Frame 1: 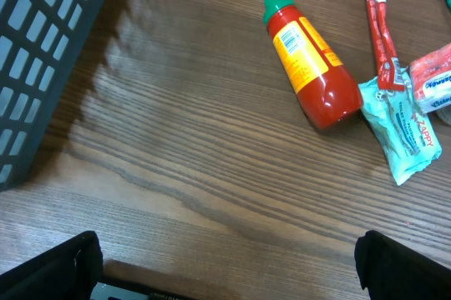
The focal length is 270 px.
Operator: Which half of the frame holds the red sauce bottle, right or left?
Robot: Right.
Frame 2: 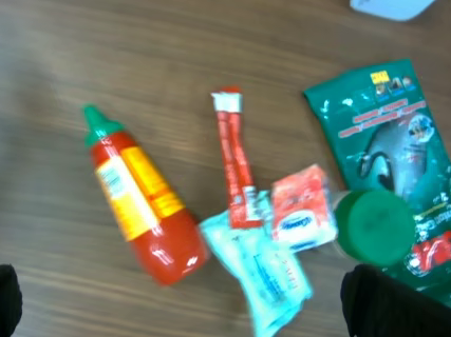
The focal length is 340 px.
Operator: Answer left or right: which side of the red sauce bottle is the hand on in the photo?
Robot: Right.
